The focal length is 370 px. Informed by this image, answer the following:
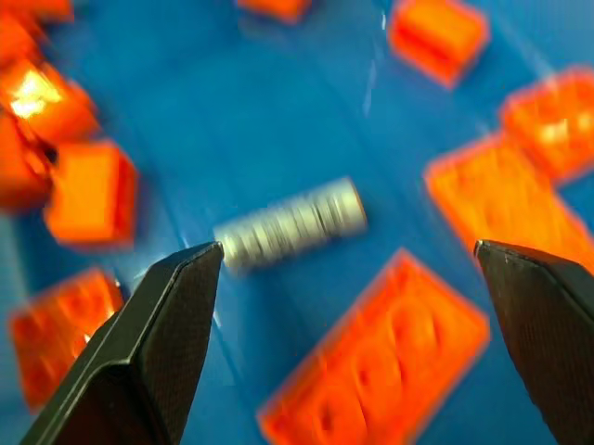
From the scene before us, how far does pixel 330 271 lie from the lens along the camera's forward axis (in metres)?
0.119

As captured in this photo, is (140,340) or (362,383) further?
(362,383)

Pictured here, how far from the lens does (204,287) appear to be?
0.292 feet

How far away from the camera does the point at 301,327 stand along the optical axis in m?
0.111

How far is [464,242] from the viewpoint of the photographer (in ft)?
0.391

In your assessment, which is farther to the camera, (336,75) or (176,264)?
(336,75)

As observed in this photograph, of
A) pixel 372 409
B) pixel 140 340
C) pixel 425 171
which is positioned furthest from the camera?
pixel 425 171

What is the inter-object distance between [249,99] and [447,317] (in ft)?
0.373

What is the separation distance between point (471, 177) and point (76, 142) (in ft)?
0.499

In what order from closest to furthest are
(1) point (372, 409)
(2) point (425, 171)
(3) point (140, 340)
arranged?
1. (3) point (140, 340)
2. (1) point (372, 409)
3. (2) point (425, 171)

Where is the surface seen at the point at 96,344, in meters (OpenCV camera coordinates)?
(-0.033, 0.021, 0.062)

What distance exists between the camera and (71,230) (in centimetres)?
11.8

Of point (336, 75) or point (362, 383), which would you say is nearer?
point (362, 383)

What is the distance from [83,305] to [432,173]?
12.3 cm

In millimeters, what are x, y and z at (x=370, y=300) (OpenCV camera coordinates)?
(24, 24, 110)

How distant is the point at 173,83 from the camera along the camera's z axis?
16.0cm

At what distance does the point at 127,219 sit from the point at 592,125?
16.6 cm

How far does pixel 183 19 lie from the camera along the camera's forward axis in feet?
0.578

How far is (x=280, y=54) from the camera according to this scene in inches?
6.50

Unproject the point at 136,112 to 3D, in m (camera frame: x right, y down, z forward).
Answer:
(-0.066, -0.047, 0.155)

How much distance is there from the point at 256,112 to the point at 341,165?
0.143 feet

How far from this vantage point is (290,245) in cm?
11.6

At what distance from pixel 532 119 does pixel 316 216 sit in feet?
0.278
